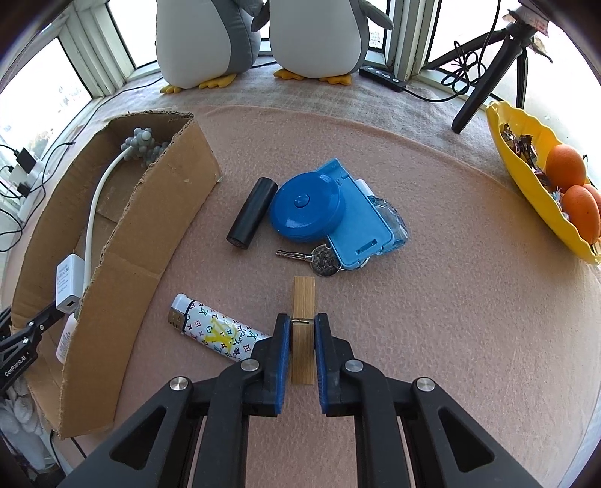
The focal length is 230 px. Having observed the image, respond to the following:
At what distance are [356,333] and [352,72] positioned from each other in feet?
1.00

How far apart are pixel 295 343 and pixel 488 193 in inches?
8.66

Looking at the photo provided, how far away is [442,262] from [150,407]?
181 millimetres

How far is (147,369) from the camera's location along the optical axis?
0.425 feet

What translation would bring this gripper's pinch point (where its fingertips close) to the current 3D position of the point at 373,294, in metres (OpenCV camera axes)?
(0.044, -0.016, 0.012)

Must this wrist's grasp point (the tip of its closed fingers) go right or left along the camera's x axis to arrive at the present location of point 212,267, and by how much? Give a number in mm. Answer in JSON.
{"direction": "left", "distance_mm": 63}

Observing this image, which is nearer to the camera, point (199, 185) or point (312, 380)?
point (312, 380)

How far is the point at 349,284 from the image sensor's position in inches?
5.71

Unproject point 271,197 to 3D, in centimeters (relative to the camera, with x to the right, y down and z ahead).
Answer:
(-2.2, -4.5, 16.0)

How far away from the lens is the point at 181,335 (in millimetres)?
138

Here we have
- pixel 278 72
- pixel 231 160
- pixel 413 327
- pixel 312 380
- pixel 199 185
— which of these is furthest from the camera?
pixel 278 72

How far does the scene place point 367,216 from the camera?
13.8cm

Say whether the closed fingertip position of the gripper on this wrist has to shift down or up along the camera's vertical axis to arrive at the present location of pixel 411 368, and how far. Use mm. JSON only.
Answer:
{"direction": "down", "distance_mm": 31}

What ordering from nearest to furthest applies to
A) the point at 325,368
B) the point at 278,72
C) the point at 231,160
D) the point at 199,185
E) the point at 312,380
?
the point at 325,368 < the point at 312,380 < the point at 199,185 < the point at 231,160 < the point at 278,72

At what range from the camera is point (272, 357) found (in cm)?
8.0

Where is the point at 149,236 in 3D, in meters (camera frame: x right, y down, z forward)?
(-0.096, -0.015, 0.123)

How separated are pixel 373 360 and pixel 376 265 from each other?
0.06 m

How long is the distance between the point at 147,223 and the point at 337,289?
0.412ft

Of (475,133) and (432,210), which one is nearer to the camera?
(432,210)

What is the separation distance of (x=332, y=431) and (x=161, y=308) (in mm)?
144

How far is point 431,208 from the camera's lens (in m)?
0.16

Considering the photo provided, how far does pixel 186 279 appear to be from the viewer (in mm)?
152

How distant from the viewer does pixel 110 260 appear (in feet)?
0.31

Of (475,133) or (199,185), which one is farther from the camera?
(475,133)

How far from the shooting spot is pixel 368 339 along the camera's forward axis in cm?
13.2

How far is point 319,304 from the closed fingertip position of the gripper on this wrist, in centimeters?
1.9

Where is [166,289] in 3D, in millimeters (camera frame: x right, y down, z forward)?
(-100, 21, 150)
